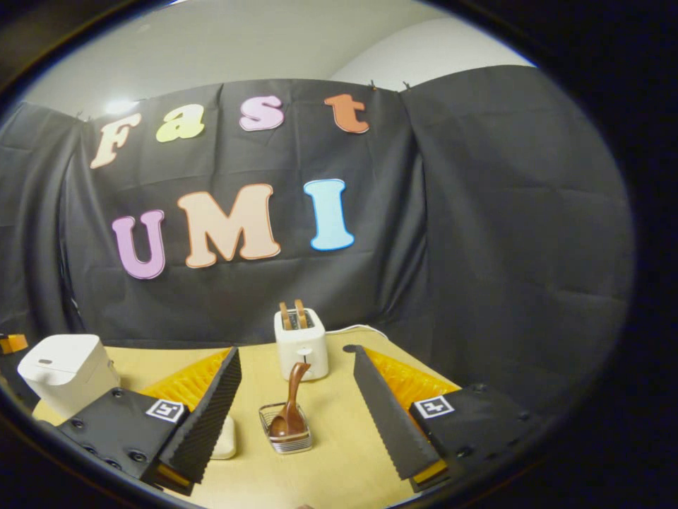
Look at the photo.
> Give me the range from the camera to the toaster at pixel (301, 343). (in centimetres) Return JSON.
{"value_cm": 49.5}
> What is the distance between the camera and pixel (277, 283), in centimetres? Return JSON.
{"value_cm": 83.0}
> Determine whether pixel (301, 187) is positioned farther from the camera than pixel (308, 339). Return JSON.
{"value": true}
